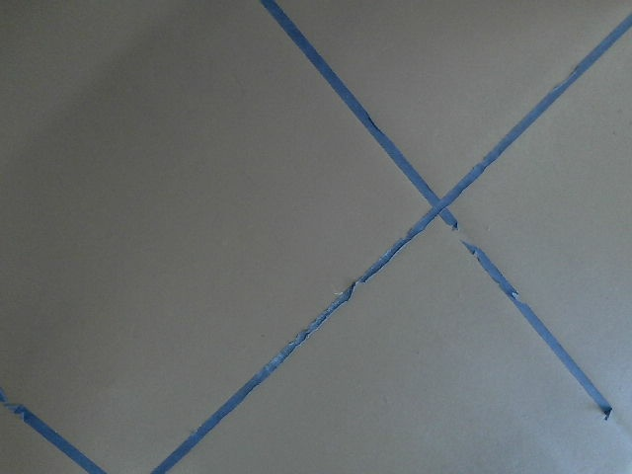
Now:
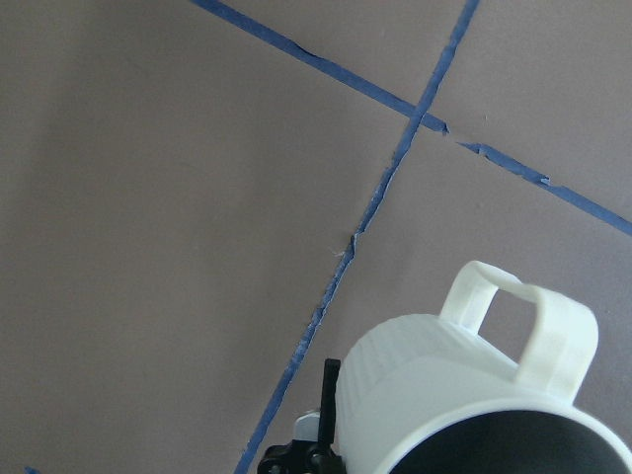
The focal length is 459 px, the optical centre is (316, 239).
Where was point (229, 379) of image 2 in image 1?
[206, 366]
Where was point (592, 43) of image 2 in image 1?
[584, 204]
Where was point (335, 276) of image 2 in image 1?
[327, 309]
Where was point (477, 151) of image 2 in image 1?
[473, 252]
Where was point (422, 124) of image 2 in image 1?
[439, 215]
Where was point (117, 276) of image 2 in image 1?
[148, 243]
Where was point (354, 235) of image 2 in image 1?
[355, 282]
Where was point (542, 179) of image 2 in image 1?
[513, 292]
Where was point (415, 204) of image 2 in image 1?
[411, 276]
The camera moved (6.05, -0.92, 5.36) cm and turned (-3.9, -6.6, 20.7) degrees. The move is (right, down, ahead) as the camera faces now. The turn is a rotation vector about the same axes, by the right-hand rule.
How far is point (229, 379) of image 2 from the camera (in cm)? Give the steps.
Match in image 1: (206, 366)
Lens distortion: small
With the camera's turn undone = (206, 366) rotated by (3.9, 6.6, -20.7) degrees = (305, 352)
Disparity in x = 305 - 229 = 76 px
Pixels from centre = 305 - 316 = -11 px
Depth = (focal length × move right - pixels from centre × move ahead) / disparity = (459 × 6.05 - (-11) × 5.36) / 76 = (2776.95 - (-58.96)) / 76 = 2835.91 / 76 = 37.3 cm
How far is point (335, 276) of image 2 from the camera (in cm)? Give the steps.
Match in image 1: (327, 309)
Lens distortion: small
With the camera's turn undone = (327, 309) rotated by (3.9, 6.6, -20.7) degrees = (398, 261)
Disparity in x = 398 - 335 = 63 px
Pixels from centre = 398 - 316 = 82 px
Depth = (focal length × move right - pixels from centre × move ahead) / disparity = (459 × 6.05 - 82 × 5.36) / 63 = (2776.95 - 439.52) / 63 = 2337.43 / 63 = 37.1 cm
